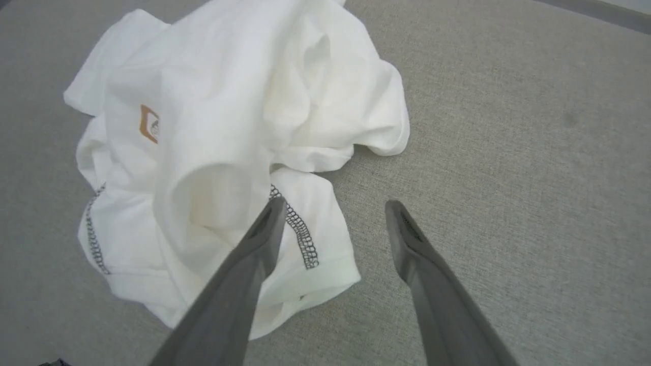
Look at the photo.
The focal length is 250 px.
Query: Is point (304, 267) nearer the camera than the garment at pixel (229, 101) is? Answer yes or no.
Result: no
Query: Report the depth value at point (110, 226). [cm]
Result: 13.2
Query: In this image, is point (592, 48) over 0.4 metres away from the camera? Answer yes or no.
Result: no
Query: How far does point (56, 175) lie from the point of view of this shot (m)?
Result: 0.195
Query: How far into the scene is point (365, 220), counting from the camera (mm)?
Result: 167
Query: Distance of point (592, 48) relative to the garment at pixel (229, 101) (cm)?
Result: 34.6
